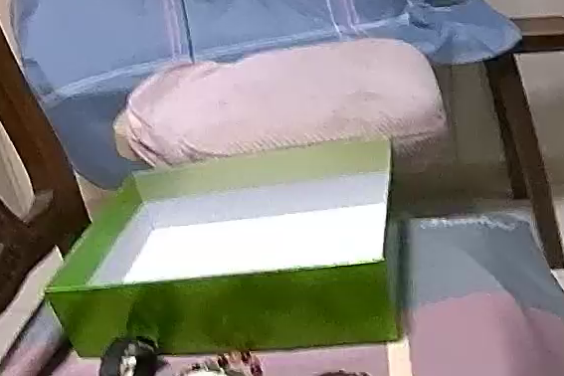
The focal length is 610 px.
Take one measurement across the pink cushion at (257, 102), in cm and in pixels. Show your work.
True span ≈ 39.9 cm
Endpoints: (118, 116), (438, 86)
Apparent span = √((438 − 118)² + (116 − 86)²) = 321 px
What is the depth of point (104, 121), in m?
1.10
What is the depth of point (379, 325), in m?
0.43
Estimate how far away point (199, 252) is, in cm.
58.6
